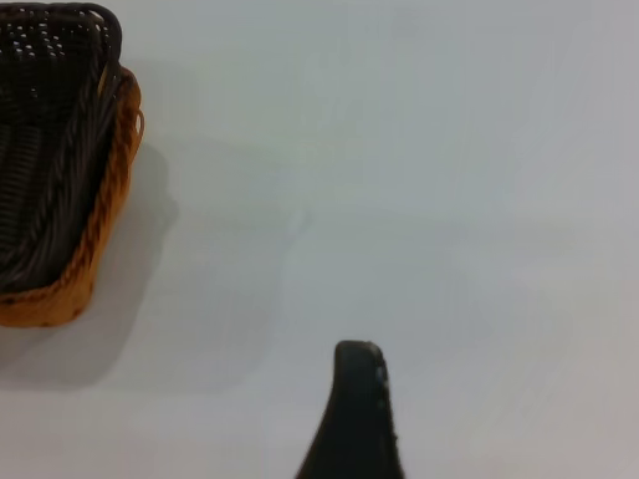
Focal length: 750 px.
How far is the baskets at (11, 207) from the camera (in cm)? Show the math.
Real size ≈ 21.5 cm
Edges: (11, 4), (11, 326)
Size in the image = 326 − 4 = 322 px
Distance from the camera = focal length × real size ÷ size in the image = 750 × 21.5 ÷ 322 = 50.1 cm
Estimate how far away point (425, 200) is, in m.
0.552
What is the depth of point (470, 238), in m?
0.534
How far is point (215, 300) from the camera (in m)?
0.512
